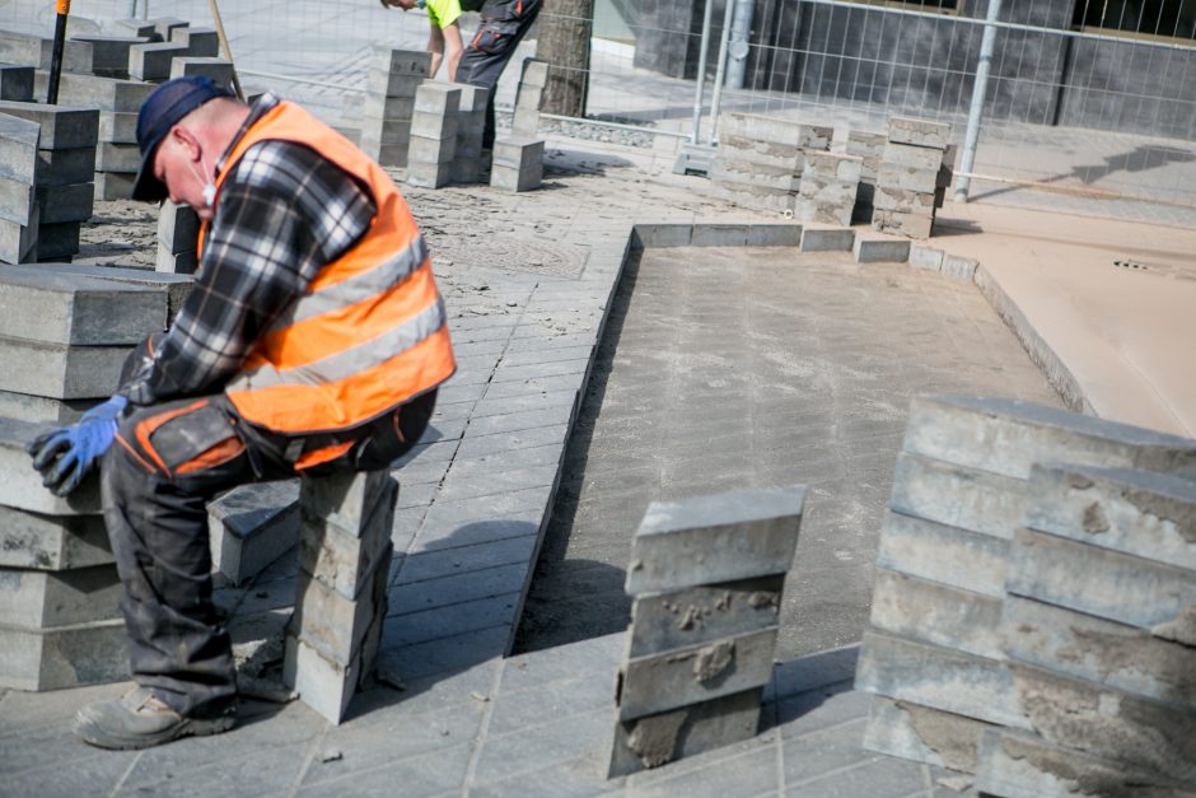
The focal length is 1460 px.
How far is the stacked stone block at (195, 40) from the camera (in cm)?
1171.1
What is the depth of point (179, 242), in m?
6.56
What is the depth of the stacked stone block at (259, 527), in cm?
456.6
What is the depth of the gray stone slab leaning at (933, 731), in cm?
383.2
